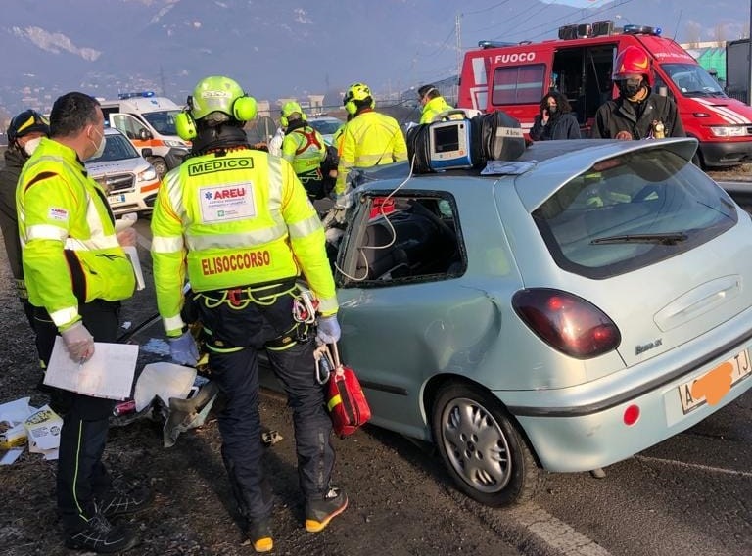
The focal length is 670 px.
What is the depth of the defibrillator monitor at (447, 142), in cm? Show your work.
Edge pixels: (444, 120), (444, 170)
True size ≈ 23.8 cm
Apparent size = 170 − 120 = 50 px
Distance = focal length × true size ÷ apparent size = 670 × 23.8 ÷ 50 = 318.9 cm
